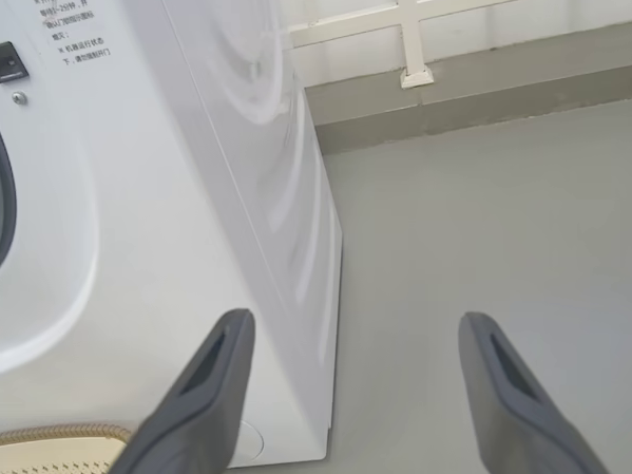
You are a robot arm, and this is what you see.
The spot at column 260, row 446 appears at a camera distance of 19.3 in.
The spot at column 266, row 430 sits 18.7 in from the camera.
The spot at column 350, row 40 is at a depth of 40.0 in.
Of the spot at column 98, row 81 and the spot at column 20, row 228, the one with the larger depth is the spot at column 20, row 228.
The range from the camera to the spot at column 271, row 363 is 16.4 in.
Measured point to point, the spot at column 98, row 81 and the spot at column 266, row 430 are 13.0 in apart.
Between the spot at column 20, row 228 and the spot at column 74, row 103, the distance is 5.2 in.
